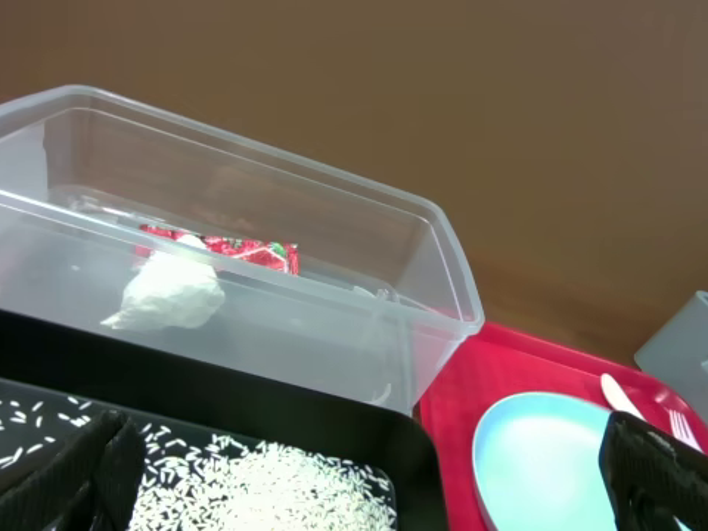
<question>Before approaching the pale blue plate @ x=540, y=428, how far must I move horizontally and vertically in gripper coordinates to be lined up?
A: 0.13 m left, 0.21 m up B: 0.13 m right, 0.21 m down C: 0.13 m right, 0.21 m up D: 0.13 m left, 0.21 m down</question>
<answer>B</answer>
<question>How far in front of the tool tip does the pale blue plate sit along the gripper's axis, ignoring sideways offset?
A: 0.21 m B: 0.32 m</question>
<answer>A</answer>
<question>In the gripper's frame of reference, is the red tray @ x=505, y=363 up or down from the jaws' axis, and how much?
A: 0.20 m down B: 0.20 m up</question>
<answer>A</answer>
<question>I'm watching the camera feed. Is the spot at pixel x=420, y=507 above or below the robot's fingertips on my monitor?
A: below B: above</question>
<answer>A</answer>
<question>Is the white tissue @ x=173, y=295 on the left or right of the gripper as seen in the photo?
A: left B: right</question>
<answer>A</answer>
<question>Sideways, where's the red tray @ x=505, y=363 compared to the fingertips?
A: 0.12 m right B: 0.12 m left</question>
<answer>A</answer>
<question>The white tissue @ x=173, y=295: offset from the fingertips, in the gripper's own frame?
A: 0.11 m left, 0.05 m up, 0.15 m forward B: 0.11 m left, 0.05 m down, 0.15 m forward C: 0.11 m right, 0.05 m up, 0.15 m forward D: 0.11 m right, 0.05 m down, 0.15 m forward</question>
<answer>B</answer>
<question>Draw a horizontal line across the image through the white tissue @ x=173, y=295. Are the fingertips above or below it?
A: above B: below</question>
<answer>B</answer>
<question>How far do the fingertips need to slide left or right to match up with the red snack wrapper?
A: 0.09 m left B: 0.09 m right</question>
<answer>A</answer>
